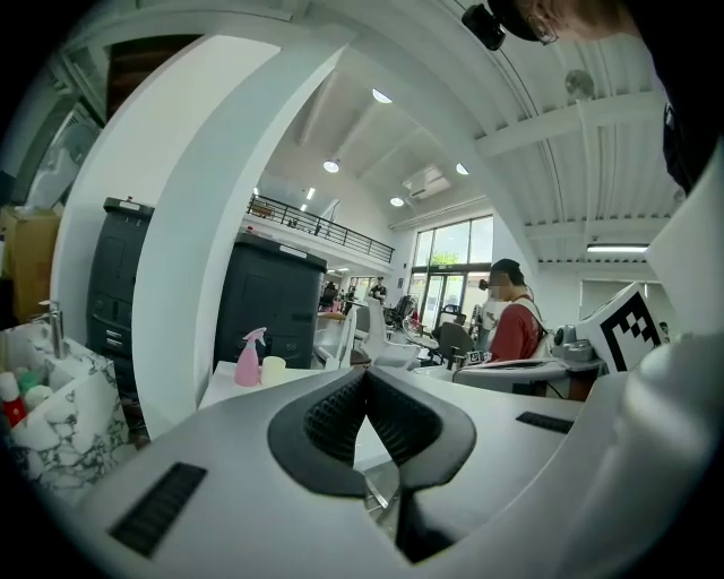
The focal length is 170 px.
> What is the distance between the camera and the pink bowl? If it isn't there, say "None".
None
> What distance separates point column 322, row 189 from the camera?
19.5 feet.
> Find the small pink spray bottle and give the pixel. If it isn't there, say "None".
column 247, row 361
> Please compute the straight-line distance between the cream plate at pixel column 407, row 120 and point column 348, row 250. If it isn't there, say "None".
None
